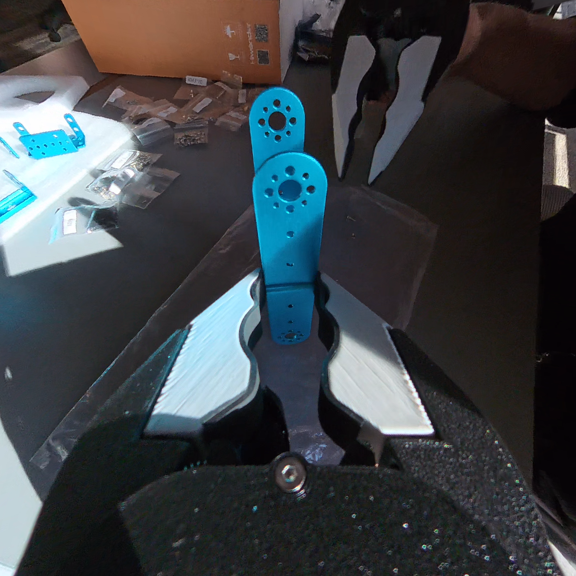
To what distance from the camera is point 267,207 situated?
10.1 cm

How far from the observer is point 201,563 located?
40 mm

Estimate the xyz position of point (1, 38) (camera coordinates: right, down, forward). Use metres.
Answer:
(-2.436, -2.116, 2.448)

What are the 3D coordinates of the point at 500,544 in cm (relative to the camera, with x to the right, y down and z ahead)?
(3.4, 4.1, 4.1)

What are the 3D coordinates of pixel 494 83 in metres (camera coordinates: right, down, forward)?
(0.240, -0.237, 0.320)

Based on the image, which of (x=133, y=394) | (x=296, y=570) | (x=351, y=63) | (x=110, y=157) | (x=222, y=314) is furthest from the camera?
(x=110, y=157)

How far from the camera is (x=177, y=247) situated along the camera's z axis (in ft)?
0.807

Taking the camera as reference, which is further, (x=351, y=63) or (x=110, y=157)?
(x=110, y=157)

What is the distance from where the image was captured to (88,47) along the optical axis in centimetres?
40.8

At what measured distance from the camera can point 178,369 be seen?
0.078m

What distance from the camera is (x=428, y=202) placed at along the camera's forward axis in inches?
10.69

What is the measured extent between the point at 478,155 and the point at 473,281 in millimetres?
181

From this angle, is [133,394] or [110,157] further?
[110,157]

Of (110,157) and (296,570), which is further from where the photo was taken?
(110,157)

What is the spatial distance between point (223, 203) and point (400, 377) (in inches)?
9.78

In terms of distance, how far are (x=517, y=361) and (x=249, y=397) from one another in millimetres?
208

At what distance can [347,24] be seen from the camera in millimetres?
216

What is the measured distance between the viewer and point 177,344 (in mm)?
87

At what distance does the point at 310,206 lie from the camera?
0.334 ft

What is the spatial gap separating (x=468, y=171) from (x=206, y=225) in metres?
0.284

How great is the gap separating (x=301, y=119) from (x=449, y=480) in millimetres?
108

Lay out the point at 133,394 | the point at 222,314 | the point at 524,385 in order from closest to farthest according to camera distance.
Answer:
the point at 133,394 < the point at 222,314 < the point at 524,385

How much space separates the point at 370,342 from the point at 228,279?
0.530 ft
